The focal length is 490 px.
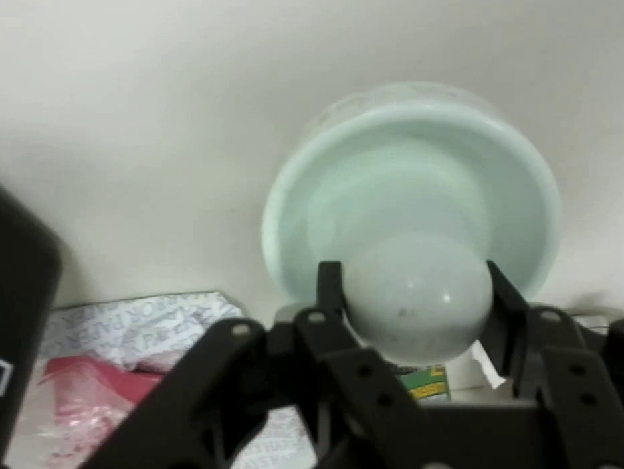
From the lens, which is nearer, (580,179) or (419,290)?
(419,290)

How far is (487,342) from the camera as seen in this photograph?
151 millimetres

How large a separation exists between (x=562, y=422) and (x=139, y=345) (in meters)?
0.384

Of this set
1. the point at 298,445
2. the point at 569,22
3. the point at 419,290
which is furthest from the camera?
the point at 298,445

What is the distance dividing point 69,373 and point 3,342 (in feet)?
0.413

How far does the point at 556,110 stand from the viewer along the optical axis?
0.934 ft

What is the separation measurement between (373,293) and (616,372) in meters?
0.061

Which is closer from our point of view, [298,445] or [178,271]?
[178,271]

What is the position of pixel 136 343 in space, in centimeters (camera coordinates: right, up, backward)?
(-14.7, -9.1, -41.1)

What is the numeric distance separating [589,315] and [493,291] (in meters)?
0.390

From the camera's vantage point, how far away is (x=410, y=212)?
0.506 feet

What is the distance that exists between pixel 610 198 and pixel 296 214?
27.8 centimetres

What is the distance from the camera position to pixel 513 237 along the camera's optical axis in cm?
17.4

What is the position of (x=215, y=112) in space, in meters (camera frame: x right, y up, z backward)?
(-0.055, 0.069, -0.279)

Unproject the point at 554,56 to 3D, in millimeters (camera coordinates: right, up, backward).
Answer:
(127, 93, -256)

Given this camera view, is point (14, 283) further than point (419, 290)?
Yes

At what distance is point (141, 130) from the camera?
28.8 cm

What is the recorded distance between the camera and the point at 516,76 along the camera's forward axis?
26.6 centimetres

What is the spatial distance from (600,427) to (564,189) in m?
0.297

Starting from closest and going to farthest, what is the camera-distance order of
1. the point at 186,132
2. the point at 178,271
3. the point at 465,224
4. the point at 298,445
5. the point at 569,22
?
the point at 465,224
the point at 569,22
the point at 186,132
the point at 178,271
the point at 298,445

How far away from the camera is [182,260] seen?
39.1 centimetres

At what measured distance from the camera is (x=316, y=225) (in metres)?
0.175

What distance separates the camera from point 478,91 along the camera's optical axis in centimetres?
27.4
